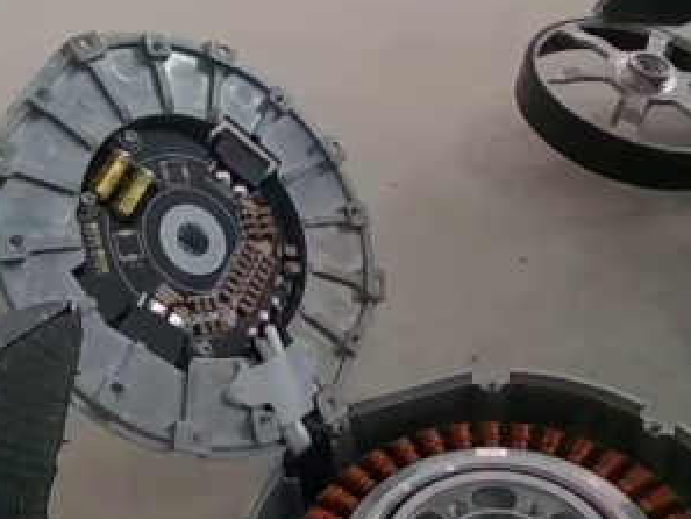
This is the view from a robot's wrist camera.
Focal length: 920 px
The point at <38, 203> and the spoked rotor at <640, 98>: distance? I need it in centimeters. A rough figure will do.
21 centimeters

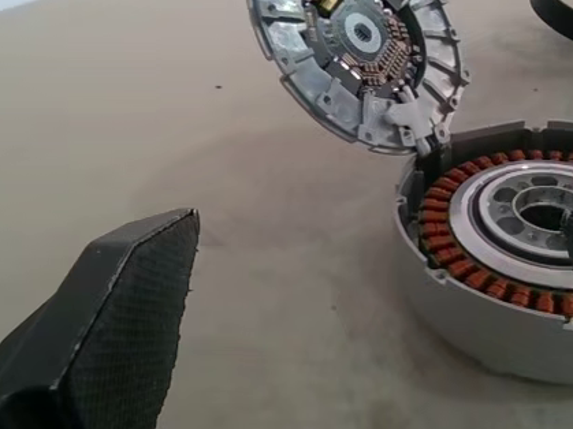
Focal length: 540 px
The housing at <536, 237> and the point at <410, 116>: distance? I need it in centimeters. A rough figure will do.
5 centimeters

